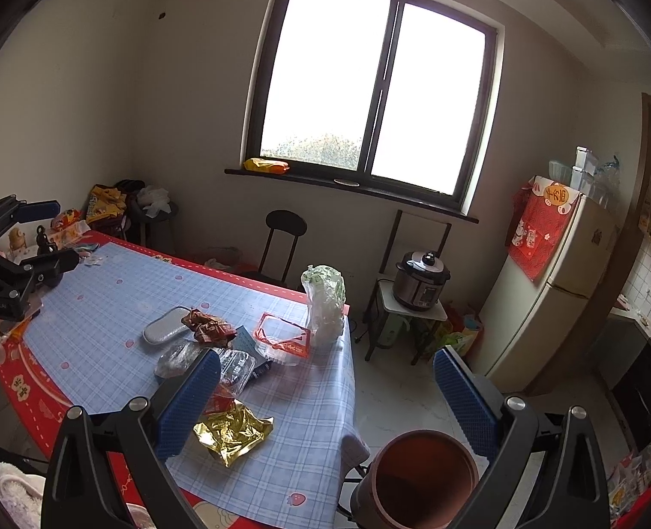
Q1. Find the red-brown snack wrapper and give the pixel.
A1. <208, 324>

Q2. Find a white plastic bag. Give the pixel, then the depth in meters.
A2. <324, 302>, 0.578 meters

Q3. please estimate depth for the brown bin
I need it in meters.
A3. 0.483 meters

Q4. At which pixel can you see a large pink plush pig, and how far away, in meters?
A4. not in view

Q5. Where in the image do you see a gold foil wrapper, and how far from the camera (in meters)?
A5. <231, 433>, 0.382 meters

